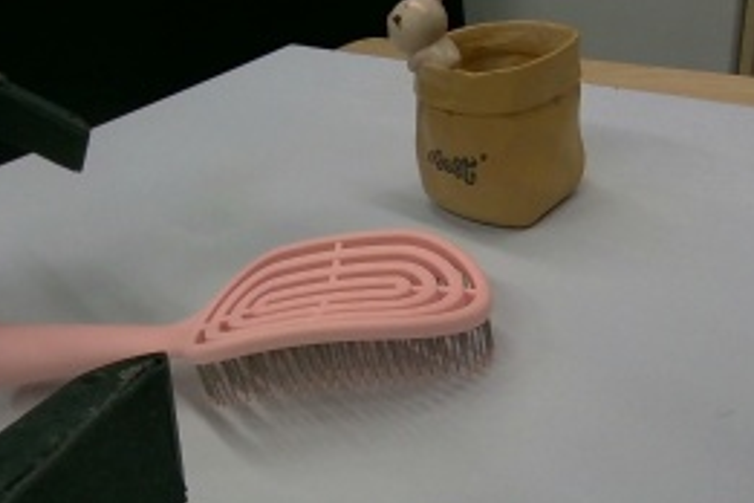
Distance of the pink hairbrush near <356, 310> from the lens in centimeters? Leave out the unit.

22.1

In the real world, how wide is the small tan pot near <498, 119> in centimeters? Leave out the unit.

7.6

how far away is the small tan pot near <498, 119> from the camera in this shot
Report lengths in centimeters. Leave out the unit.

27.1

